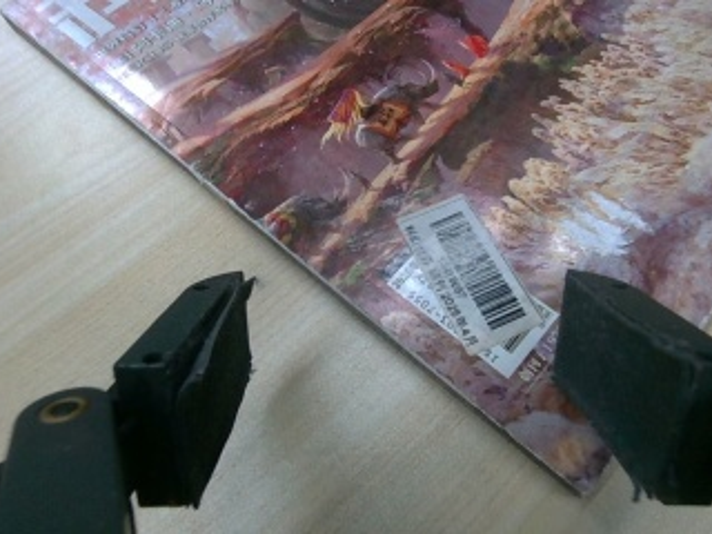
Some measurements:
For a two-finger grasp, how wide is the white barcode sticker at column 481, row 294? A rough figure will do.
=> 2 cm
